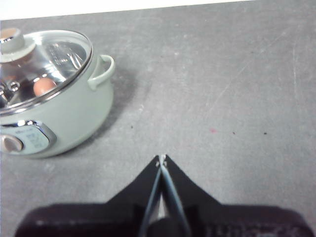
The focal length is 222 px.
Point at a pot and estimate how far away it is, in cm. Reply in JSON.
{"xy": [64, 113], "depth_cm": 35.4}
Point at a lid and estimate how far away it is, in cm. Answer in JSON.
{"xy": [55, 59], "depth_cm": 47.7}
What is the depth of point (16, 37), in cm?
34.3
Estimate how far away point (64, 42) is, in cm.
45.7
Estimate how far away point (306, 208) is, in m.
0.306
